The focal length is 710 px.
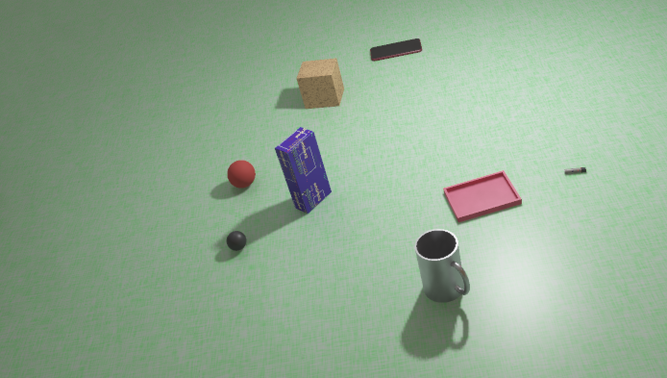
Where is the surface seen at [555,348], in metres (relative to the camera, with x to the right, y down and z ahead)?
(0.371, 0.267, 1.176)

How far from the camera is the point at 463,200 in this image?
149.1cm

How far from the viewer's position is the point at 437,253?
4.343 ft

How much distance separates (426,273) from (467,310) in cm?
10.3

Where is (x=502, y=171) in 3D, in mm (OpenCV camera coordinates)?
(365, -37, 1516)

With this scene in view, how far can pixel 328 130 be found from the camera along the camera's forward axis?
180.2cm

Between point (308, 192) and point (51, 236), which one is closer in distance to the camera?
point (308, 192)

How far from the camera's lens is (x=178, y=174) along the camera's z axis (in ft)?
5.905

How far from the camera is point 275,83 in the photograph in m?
2.039

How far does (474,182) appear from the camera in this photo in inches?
59.78

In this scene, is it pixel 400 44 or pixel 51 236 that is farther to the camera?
pixel 400 44

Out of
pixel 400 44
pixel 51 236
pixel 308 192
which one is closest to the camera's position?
pixel 308 192

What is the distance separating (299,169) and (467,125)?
449 millimetres

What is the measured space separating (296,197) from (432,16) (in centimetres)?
87.7

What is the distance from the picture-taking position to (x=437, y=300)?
51.26 inches

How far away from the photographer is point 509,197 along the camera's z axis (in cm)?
146.6

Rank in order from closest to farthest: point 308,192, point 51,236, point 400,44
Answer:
point 308,192 → point 51,236 → point 400,44

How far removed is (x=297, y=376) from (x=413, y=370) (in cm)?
20.7

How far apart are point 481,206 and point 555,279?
9.54 inches

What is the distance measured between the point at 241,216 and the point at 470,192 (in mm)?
518

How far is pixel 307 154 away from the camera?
1509 mm

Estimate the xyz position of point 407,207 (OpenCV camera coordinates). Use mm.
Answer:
(161, 39, 1518)
